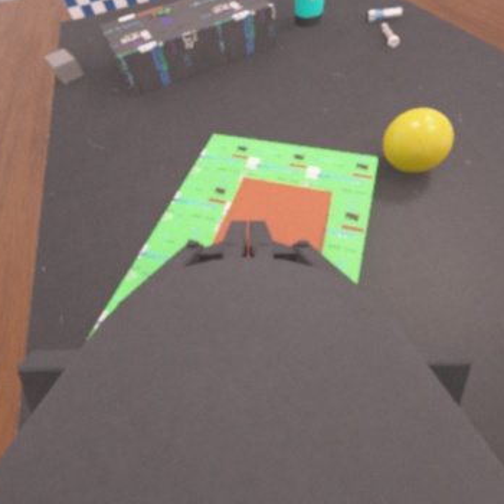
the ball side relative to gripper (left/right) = right
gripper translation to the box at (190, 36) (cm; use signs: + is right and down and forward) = [-8, -17, +33]
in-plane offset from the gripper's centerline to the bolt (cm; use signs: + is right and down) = [+21, -17]
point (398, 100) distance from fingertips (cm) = 32
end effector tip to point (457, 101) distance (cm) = 34
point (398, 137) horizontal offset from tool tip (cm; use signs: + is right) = +13
